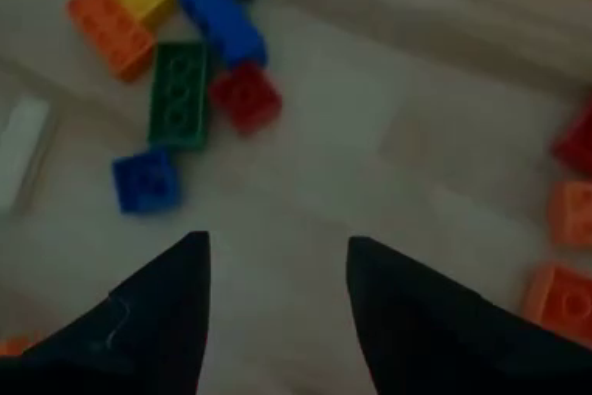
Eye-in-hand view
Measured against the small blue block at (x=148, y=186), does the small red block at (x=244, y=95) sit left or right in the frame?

right

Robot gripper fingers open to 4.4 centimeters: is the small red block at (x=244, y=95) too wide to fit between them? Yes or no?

no

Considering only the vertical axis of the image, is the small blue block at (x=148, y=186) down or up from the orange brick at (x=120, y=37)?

down

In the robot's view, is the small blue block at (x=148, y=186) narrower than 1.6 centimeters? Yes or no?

no

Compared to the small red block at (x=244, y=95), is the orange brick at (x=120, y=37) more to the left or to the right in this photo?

left

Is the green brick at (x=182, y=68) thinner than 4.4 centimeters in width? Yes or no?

yes

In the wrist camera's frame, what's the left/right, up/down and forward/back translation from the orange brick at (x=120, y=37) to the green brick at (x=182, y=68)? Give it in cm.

right 3.9 centimeters; down 2.0 centimeters; back 0.5 centimeters

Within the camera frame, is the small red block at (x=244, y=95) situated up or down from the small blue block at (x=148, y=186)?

up

